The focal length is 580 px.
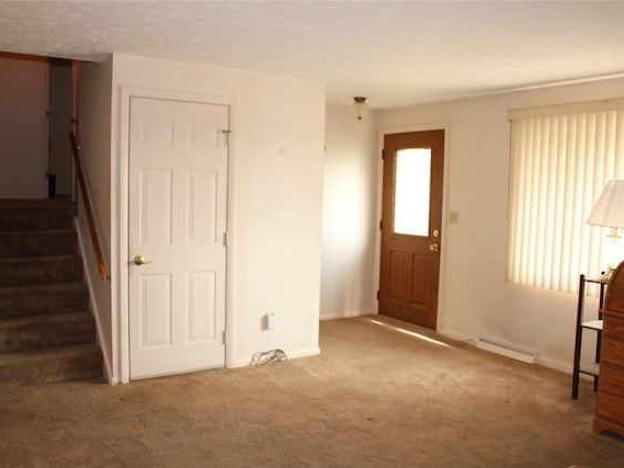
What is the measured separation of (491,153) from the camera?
17.8 feet

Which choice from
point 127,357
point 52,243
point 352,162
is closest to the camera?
point 127,357

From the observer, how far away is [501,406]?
4.06 metres

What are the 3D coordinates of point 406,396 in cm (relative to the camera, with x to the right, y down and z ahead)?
(68, 117, 421)

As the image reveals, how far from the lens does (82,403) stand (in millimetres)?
3881

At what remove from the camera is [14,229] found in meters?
5.26

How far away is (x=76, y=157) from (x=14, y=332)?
1606 mm

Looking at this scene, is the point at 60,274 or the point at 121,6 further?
the point at 60,274

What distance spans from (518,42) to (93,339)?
12.3 feet

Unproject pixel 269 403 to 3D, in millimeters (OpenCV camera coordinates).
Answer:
(-294, 1167, 4003)

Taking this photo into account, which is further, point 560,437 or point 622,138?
point 622,138

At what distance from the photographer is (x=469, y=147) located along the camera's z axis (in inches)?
222

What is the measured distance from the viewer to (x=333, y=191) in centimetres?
644

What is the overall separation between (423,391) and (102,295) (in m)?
2.55

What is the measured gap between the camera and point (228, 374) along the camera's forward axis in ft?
15.0

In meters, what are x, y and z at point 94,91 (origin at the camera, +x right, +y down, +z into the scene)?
(-1.75, -1.15, 4.66)

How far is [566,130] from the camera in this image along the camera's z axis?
188 inches

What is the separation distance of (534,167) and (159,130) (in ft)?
10.3

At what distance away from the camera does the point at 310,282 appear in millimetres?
5145

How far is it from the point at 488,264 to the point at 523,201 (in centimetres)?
70

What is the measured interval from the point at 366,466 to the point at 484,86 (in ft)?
10.9

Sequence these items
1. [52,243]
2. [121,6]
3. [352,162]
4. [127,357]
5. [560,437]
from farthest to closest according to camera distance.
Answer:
[352,162]
[52,243]
[127,357]
[560,437]
[121,6]
